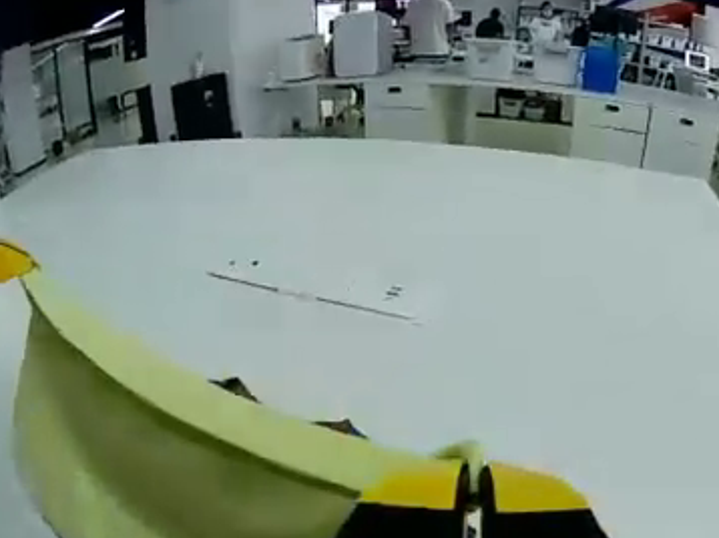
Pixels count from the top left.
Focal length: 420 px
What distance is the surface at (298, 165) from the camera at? Approx. 35.2 in.
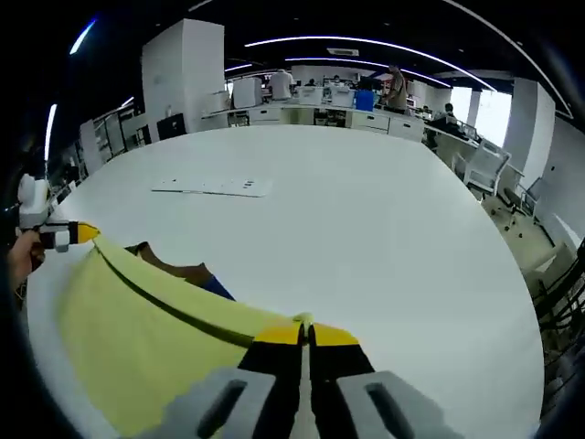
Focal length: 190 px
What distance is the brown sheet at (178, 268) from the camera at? Approx. 6.9 in.
